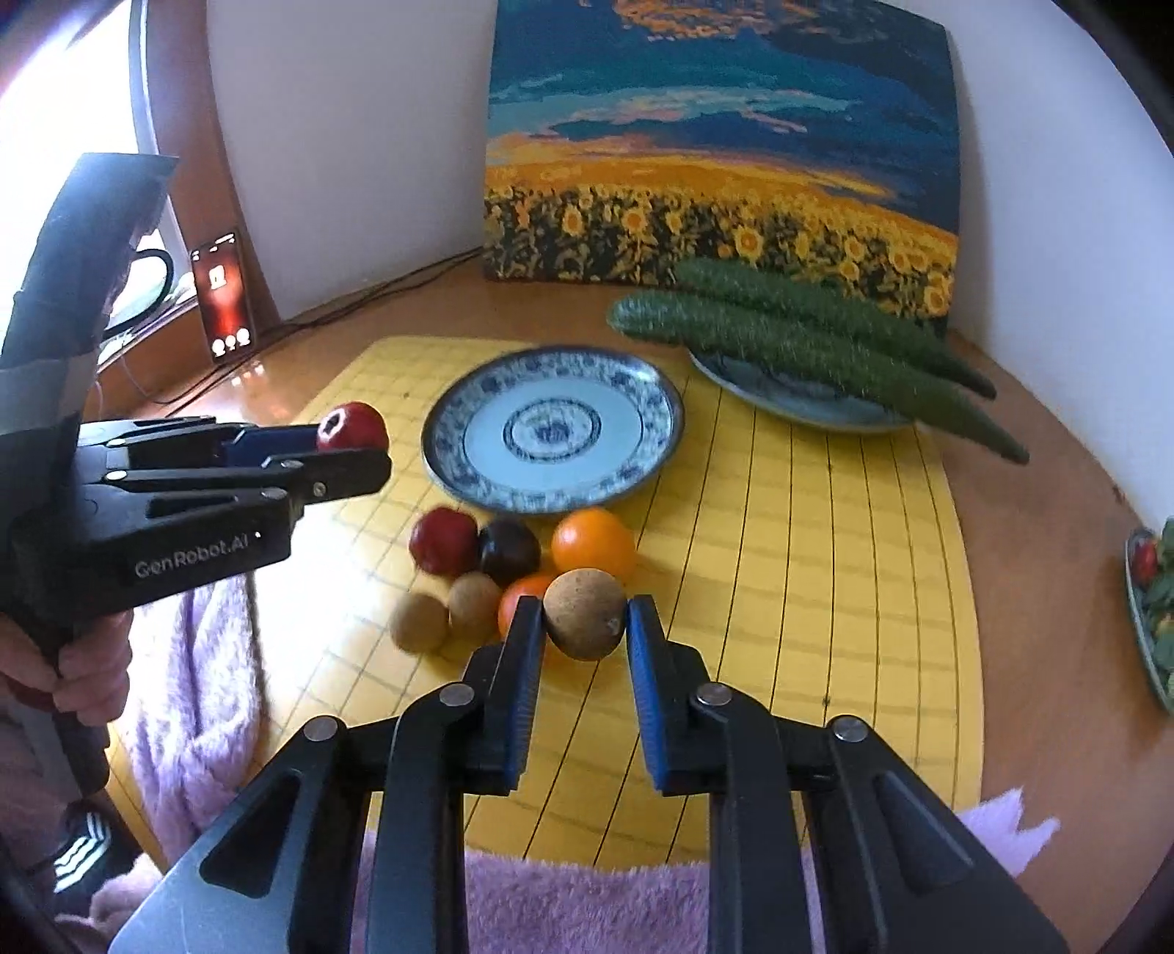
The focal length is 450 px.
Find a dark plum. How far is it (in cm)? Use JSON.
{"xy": [508, 549], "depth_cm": 18.1}
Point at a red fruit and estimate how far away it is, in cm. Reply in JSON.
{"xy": [442, 541], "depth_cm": 18.1}
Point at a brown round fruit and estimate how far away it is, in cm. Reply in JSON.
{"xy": [585, 613], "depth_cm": 11.1}
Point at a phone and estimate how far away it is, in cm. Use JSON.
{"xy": [224, 294], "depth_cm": 37.1}
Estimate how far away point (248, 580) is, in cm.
20.0
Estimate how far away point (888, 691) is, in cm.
14.5
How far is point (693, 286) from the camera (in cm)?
33.3
